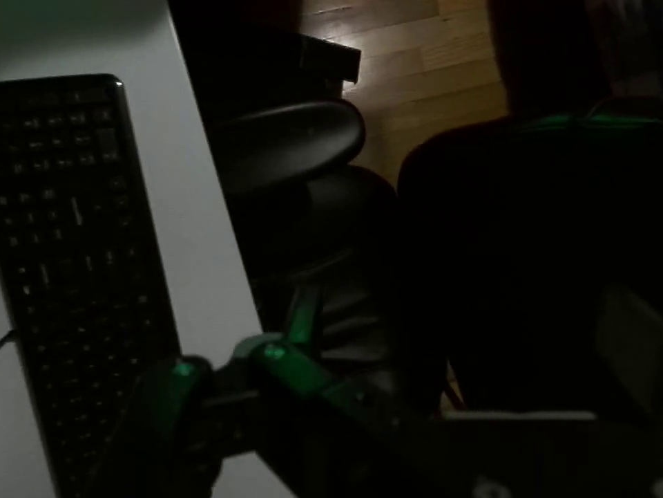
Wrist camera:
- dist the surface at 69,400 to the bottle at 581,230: No bottle in view
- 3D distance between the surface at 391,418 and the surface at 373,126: 129.4 centimetres
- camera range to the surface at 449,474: 7.1 centimetres
